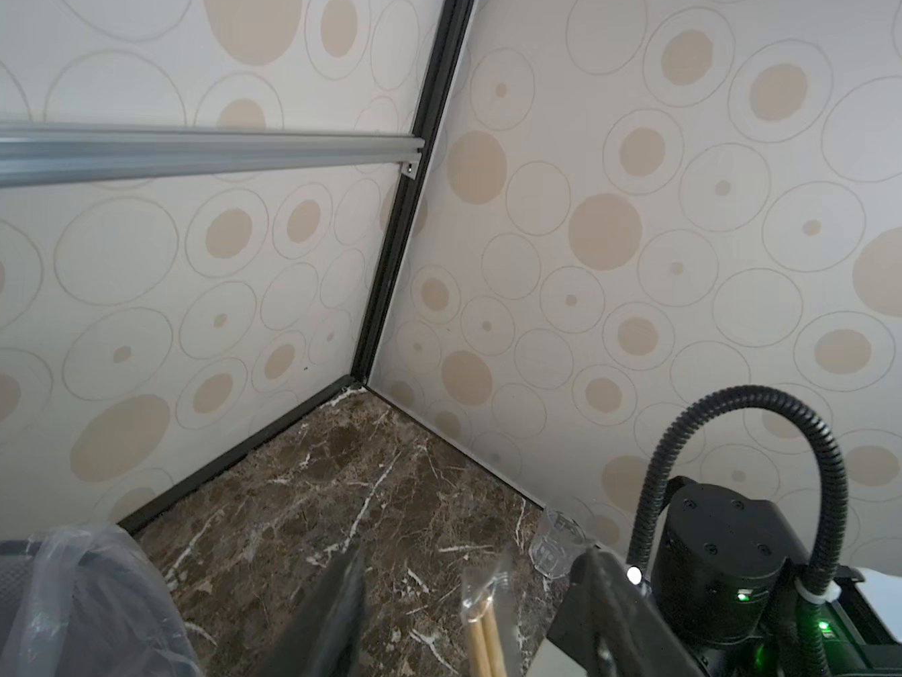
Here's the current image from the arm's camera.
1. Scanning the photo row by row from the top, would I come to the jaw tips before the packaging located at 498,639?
yes
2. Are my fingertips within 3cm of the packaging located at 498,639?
no
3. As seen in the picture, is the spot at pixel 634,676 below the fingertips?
yes
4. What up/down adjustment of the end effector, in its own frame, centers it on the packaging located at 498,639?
5.7cm down
